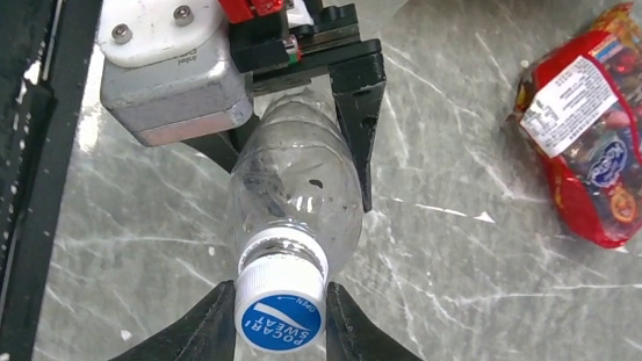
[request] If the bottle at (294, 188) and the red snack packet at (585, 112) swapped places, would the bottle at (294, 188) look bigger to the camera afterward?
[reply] no
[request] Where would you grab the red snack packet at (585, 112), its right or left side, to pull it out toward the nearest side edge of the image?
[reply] right
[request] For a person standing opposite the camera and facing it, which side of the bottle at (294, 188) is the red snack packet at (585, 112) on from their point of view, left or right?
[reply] left
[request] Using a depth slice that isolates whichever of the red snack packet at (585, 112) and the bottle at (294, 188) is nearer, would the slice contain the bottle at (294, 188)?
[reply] yes
